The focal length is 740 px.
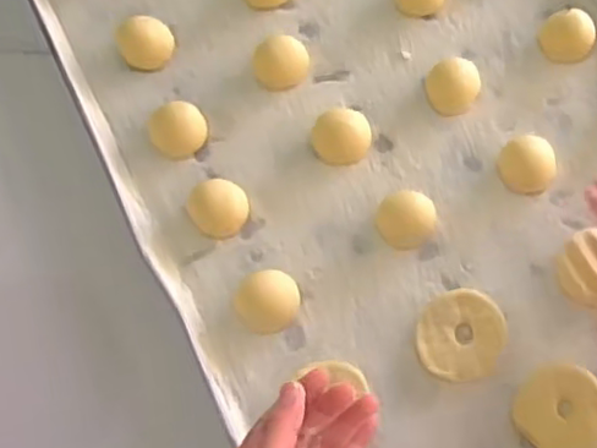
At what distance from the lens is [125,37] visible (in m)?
0.61

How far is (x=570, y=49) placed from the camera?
539 millimetres

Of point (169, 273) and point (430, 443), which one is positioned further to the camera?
point (169, 273)

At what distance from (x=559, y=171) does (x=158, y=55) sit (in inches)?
12.64

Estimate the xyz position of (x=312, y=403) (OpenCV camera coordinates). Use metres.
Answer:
(0.010, 0.097, 0.406)

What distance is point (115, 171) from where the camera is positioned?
58.0cm

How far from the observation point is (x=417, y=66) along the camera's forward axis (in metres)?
0.58

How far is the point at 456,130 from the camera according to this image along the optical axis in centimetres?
54.8

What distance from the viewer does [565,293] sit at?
0.48 m

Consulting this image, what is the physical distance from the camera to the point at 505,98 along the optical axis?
549 millimetres

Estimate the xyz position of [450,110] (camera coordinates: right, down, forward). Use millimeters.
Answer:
(116, -86, 553)

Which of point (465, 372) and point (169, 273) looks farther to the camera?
point (169, 273)

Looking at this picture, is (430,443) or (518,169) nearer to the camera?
(430,443)

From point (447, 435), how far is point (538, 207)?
174 mm

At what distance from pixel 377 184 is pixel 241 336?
0.14 meters

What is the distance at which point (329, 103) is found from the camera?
584 mm

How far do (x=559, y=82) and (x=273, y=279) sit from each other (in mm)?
261

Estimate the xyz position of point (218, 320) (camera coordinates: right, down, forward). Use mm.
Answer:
(-51, 67, 536)

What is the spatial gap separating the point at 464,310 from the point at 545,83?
19.3 centimetres

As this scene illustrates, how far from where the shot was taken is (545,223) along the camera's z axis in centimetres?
50.4

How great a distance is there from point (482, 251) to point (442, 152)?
84mm
